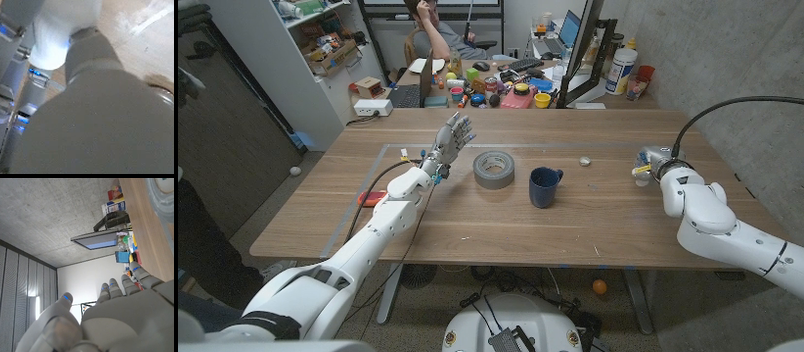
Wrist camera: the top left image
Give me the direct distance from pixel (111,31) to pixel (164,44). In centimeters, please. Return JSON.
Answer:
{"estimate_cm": 4.5}
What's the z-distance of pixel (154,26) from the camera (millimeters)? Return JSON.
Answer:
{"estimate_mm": 222}
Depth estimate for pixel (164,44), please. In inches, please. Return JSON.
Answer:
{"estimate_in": 9.3}
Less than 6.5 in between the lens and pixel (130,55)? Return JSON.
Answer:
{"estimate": false}
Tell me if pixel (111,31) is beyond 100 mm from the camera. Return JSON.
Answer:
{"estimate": true}
